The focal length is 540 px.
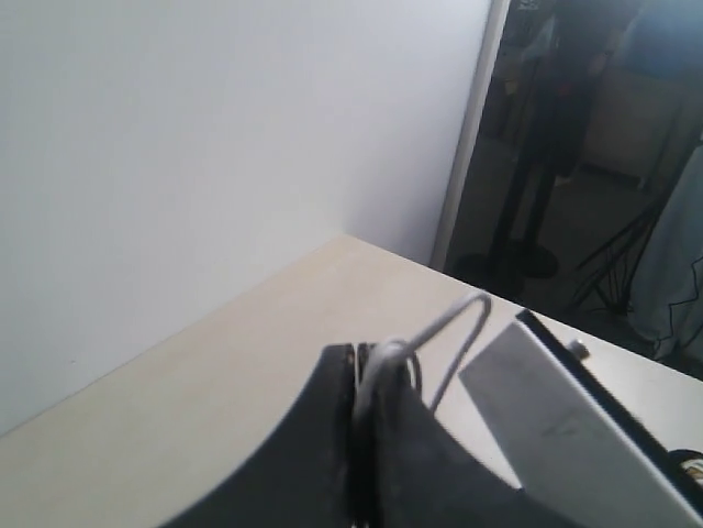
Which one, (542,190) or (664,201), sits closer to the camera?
(664,201)

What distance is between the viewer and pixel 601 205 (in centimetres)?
342.1

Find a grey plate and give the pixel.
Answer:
[549,429]

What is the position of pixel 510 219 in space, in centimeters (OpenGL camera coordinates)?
(72.3, 9.1, -244.0)

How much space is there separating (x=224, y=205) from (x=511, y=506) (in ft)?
2.14

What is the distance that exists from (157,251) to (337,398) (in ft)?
1.86

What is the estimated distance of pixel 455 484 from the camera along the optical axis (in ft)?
0.22

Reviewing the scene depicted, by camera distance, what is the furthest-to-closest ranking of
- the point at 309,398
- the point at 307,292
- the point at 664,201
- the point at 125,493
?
the point at 664,201 → the point at 307,292 → the point at 125,493 → the point at 309,398

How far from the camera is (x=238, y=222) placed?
2.381ft

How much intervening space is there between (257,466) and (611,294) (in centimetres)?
250.2

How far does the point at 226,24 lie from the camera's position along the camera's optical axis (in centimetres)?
57.5

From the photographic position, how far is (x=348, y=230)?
40.42 inches

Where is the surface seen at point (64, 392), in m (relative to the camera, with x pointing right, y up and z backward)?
(-0.303, -0.162, -0.580)

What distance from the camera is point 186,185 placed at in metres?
0.61

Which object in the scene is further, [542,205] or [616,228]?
[616,228]

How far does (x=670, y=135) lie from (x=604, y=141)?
0.35 meters

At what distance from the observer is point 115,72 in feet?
1.59

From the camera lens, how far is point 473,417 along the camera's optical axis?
645mm
